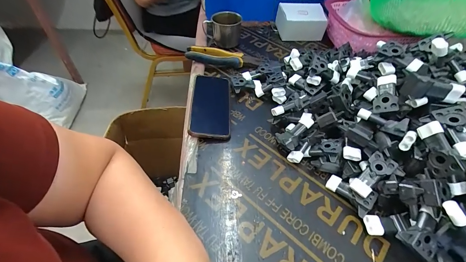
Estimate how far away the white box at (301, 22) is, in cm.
65.3
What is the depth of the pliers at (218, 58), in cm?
55.5
